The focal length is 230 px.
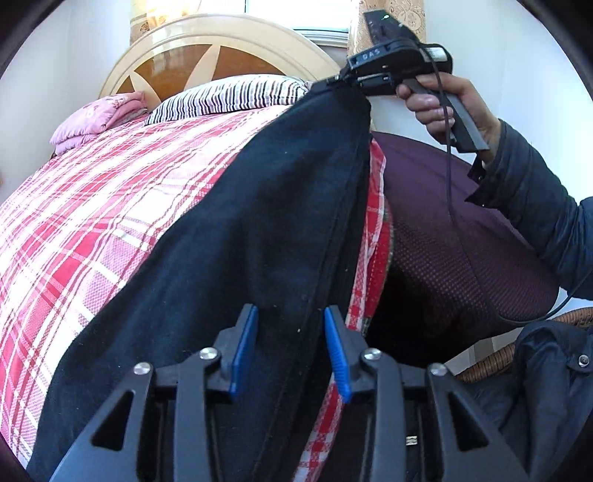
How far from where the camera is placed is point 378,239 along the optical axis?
0.193 m

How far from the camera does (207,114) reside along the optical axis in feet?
2.044

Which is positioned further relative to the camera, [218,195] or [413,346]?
[413,346]

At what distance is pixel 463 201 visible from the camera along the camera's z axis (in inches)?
10.76

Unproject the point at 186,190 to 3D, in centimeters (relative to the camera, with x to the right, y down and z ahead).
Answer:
(-10.5, -6.4, 20.9)

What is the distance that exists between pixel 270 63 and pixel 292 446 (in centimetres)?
110.2

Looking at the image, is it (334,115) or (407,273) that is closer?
(407,273)

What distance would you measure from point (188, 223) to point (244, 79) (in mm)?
719

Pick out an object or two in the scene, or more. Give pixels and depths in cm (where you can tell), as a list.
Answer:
- striped pillow [230, 94]: 57.4 cm
- wicker chair [493, 359]
- folded pink blanket [96, 118]
- red-and-white plaid bed [92, 222]
- wooden headboard [208, 48]

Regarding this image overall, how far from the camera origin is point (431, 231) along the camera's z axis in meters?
0.207

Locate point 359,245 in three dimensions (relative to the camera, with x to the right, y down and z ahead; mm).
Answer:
(50, -6, 159)

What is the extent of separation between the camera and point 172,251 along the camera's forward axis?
0.147m

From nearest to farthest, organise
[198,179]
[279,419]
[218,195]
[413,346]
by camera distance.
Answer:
[279,419], [218,195], [413,346], [198,179]

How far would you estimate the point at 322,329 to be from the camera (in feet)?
0.391

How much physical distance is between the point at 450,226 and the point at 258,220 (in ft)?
0.725

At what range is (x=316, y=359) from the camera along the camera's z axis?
4.43 inches

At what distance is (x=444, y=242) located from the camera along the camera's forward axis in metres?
0.195

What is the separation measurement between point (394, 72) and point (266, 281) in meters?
0.270
